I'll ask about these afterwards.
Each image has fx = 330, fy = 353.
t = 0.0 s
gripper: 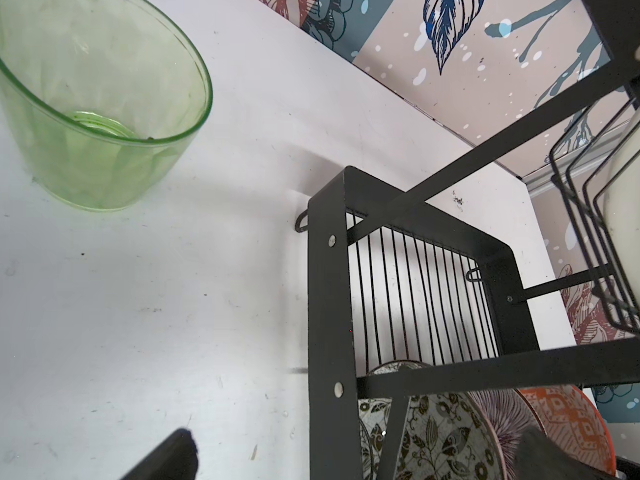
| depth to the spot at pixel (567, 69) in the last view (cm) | 53.5 |
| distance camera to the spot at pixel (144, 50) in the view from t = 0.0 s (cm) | 19.8 |
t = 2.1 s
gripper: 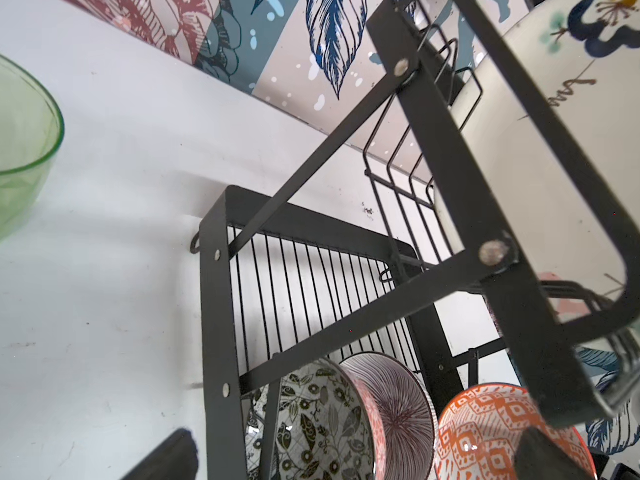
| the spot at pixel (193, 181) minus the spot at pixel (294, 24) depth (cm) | -12.2 |
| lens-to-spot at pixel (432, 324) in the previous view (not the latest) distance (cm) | 35.9 |
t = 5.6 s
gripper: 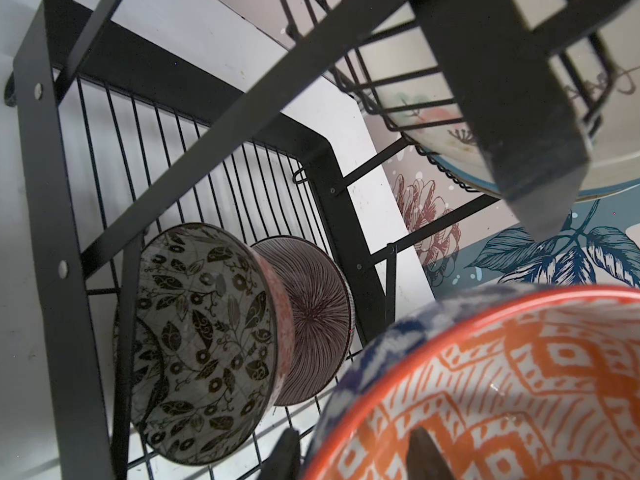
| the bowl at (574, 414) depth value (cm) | 10.2 |
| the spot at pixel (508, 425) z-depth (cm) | 11.2 |
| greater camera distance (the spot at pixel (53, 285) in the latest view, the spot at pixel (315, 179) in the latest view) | spot at pixel (315, 179) in the latest view |
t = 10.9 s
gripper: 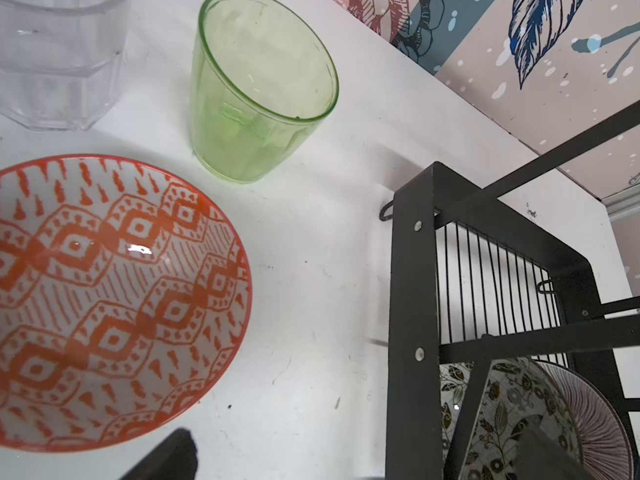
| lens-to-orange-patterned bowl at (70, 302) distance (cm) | 18.0 |
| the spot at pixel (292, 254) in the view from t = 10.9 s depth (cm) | 26.3 |
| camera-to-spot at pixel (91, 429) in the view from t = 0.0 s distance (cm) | 17.9 |
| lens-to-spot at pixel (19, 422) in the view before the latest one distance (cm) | 17.6 |
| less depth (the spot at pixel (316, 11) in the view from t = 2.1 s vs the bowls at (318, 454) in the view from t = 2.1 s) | bowls at (318, 454) in the view from t = 2.1 s |
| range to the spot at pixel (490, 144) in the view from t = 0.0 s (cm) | 15.5 |
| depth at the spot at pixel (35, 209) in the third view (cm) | 18.8 |
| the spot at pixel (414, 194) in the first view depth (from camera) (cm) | 18.9 |
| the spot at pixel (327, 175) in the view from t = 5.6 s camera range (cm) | 42.0 |
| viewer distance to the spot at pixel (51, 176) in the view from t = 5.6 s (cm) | 17.5 |
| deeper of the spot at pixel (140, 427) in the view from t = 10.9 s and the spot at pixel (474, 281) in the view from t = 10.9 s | spot at pixel (474, 281) in the view from t = 10.9 s |
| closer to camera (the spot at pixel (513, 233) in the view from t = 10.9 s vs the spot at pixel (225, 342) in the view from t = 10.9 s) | spot at pixel (225, 342) in the view from t = 10.9 s |
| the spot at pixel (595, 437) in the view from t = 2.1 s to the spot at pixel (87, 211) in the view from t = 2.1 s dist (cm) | 85.0 |
